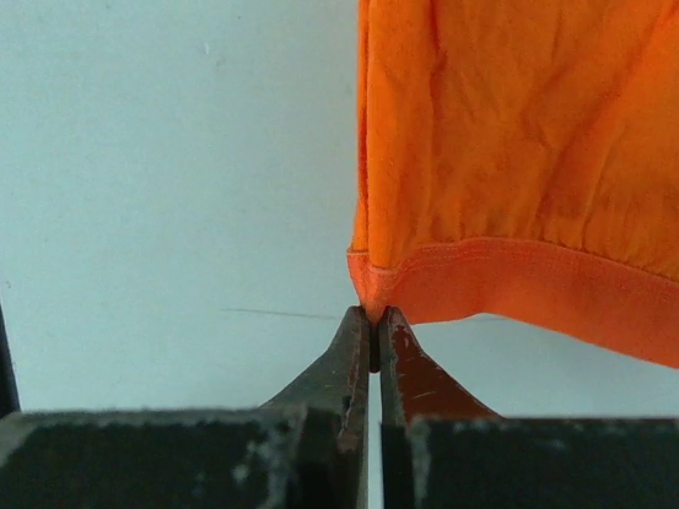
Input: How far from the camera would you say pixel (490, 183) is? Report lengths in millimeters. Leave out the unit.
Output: 182
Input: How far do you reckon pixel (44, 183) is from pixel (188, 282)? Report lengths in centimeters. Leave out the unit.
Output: 6.7
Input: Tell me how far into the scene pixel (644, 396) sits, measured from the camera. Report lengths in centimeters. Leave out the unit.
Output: 20.8
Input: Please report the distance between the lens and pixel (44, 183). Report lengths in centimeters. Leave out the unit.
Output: 21.3
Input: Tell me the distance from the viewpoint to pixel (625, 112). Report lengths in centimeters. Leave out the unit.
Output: 17.0
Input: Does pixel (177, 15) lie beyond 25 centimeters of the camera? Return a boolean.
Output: false
